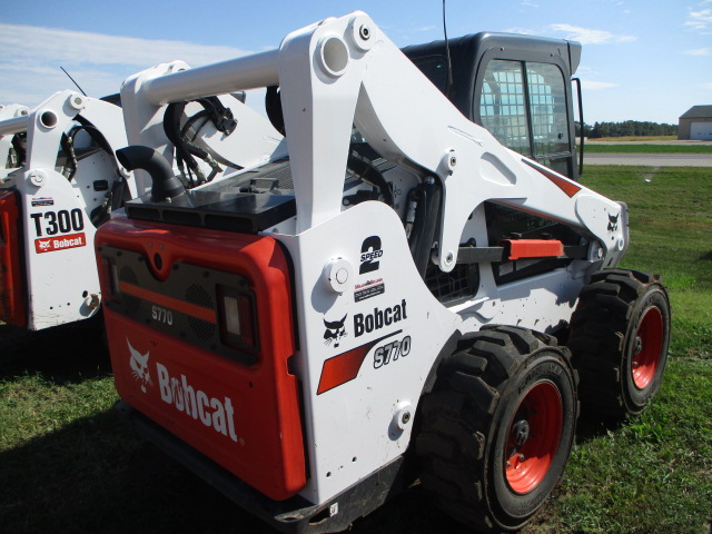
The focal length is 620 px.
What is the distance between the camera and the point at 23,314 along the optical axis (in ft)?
17.4

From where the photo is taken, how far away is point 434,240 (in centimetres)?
288

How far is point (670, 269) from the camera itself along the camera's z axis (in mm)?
10859

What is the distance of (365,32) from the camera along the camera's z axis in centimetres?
237

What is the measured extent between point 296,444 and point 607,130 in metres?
72.5

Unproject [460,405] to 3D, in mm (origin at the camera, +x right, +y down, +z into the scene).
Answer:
(441, 588, 2625)

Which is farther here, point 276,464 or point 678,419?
point 678,419

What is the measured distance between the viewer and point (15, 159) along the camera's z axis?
7422mm

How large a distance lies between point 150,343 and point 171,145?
1.24 meters

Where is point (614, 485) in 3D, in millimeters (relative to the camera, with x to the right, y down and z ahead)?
(1400, 1183, 3348)

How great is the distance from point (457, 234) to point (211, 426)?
4.70 ft

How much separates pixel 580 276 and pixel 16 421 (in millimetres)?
4137

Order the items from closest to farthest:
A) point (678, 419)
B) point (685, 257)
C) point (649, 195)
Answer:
point (678, 419) < point (685, 257) < point (649, 195)

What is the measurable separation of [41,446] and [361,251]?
2.97 m

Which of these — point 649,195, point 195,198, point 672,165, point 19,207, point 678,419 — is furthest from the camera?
point 672,165

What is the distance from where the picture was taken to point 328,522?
2.39m

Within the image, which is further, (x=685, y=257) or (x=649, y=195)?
(x=649, y=195)

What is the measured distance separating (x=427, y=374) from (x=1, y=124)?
4.92 m

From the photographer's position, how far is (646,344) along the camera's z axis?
14.1 ft

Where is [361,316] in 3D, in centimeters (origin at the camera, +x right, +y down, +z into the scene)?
(2, 19, 242)

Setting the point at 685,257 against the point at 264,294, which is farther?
the point at 685,257

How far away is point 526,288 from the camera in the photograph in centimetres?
367

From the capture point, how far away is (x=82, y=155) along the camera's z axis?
5.75 meters
